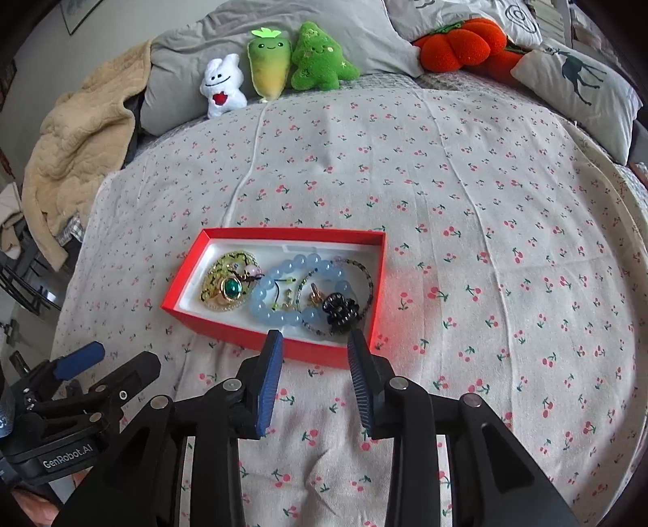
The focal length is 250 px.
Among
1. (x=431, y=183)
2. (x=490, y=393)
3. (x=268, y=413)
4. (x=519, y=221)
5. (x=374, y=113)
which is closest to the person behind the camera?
(x=268, y=413)

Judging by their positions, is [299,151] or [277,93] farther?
[277,93]

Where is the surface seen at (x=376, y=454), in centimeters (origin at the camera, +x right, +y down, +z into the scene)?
(4.3, 12.9, 14.0)

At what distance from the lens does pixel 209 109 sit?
51.3 cm

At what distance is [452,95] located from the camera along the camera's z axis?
33.9 centimetres

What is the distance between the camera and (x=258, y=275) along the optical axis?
0.678 ft

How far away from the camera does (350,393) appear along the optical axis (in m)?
0.174

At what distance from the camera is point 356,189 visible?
27.3 cm

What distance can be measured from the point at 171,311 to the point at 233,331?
7.0 cm

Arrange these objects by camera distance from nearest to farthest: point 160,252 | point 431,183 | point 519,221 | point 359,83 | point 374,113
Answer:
point 519,221
point 431,183
point 160,252
point 374,113
point 359,83

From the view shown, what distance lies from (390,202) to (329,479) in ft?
0.874

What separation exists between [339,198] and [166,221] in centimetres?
27.6

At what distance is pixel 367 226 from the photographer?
0.256 meters

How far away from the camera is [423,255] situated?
22.3cm

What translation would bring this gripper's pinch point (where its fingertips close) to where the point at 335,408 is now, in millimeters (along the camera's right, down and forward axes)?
(13, 66, 41)

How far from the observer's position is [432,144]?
30.4cm

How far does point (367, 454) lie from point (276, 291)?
14.6 cm

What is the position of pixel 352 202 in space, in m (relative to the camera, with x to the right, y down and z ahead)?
(0.040, -0.081, 0.269)

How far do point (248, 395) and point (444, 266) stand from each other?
0.200 metres

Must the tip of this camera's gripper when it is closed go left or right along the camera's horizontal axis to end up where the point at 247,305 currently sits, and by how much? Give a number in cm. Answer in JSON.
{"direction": "left", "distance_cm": 5.8}

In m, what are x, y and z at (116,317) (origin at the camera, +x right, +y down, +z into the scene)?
(-0.282, 0.061, 0.263)

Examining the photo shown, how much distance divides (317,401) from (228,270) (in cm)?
13.1

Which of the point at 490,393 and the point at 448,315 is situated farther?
the point at 448,315

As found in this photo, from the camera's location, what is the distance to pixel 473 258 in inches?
8.09

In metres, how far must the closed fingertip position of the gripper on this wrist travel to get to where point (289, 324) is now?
0.052

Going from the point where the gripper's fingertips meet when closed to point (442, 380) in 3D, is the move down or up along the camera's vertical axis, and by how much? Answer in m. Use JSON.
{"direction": "down", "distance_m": 0.044}

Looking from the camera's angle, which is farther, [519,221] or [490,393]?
[519,221]
